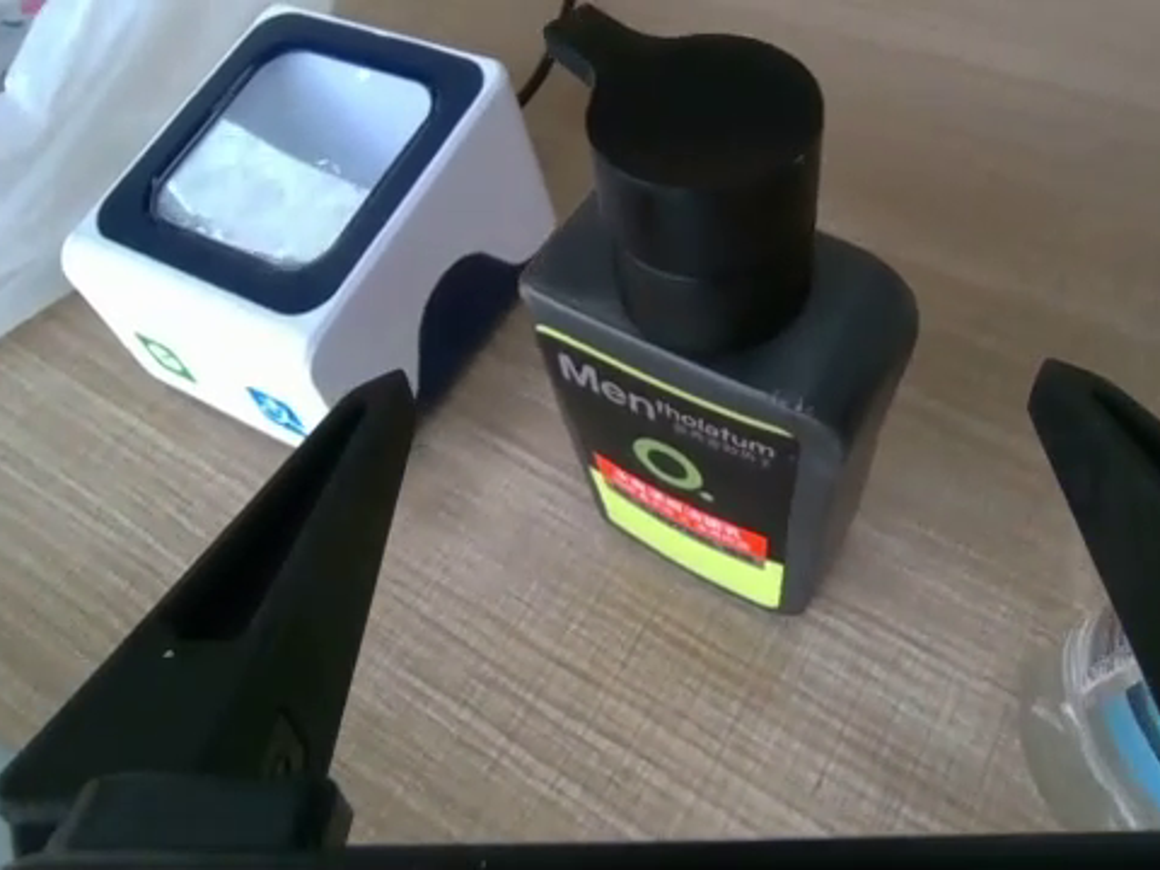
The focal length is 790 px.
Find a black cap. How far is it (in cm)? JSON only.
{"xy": [704, 117], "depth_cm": 10.5}
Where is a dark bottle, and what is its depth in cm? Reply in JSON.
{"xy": [726, 327], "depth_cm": 11.9}
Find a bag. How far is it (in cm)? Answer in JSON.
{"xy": [39, 85], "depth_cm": 23.8}
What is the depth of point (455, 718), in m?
0.202
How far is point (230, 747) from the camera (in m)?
0.067
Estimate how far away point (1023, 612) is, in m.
0.202
